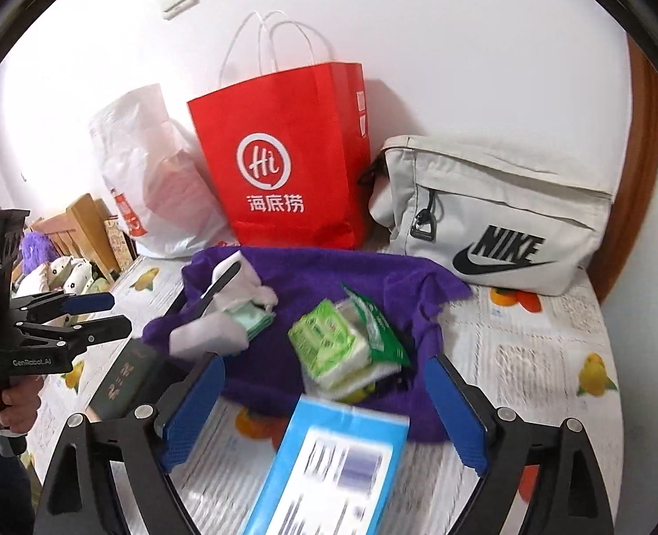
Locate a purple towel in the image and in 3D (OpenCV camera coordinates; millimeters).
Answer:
(320, 282), at (-12, 20, 373)

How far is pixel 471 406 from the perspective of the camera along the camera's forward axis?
2.82 inches

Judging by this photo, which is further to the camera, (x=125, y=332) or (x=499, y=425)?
(x=125, y=332)

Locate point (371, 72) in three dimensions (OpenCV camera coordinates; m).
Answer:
(0.064, -0.292, 0.325)

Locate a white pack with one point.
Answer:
[214, 335]

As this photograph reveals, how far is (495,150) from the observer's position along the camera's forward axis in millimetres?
267

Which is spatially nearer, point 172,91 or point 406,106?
point 406,106

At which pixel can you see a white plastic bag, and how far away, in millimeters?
(153, 172), 346 millimeters

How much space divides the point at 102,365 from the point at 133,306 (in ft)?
0.42

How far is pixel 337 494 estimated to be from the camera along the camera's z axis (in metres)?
0.14

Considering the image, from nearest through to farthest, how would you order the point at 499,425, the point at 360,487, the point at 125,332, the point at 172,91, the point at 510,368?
1. the point at 499,425
2. the point at 360,487
3. the point at 125,332
4. the point at 510,368
5. the point at 172,91

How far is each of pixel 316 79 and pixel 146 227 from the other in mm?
360

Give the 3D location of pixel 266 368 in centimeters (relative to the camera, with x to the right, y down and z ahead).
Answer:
(-6.9, 11.1, 28.1)

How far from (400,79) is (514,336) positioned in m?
0.38

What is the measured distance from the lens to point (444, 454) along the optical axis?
0.19 metres

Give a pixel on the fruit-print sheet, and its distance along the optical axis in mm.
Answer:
[540,343], 250 mm

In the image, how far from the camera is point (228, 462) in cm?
20.4

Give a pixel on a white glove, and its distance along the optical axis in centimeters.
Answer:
(249, 269), 35.7 centimeters

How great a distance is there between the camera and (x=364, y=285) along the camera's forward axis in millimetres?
355

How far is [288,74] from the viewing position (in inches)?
10.06

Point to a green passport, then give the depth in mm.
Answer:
(126,379), 215 mm

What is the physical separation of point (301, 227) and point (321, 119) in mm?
163

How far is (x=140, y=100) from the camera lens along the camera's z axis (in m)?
0.28
